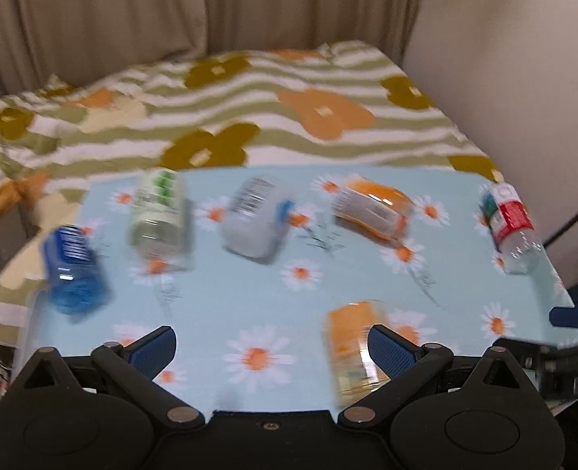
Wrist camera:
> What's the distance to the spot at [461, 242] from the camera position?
35.0 cm
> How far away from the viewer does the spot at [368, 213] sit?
31.5 cm
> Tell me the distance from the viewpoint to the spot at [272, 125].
71.0 cm
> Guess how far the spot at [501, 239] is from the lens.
33.1 cm
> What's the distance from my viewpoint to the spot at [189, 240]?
32.7 cm
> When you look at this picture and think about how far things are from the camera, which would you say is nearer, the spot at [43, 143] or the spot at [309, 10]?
the spot at [43, 143]
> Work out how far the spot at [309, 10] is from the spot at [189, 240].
135.6 cm
